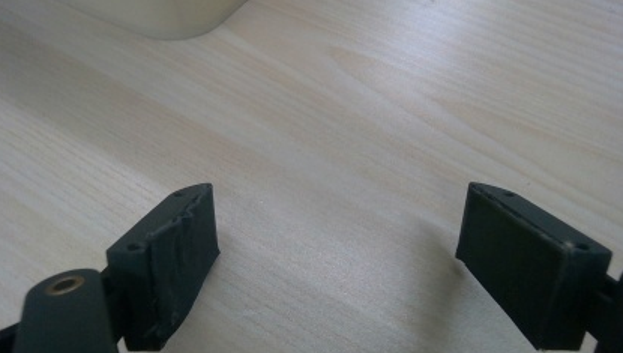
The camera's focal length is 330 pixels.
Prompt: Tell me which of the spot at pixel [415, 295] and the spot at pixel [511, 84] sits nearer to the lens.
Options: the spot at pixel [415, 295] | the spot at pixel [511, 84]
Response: the spot at pixel [415, 295]

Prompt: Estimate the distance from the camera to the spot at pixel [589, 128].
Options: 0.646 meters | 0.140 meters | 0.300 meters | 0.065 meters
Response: 0.140 meters

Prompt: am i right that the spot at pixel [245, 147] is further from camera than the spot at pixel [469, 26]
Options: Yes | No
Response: No

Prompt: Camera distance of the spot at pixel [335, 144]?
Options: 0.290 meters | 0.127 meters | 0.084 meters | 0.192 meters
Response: 0.127 meters

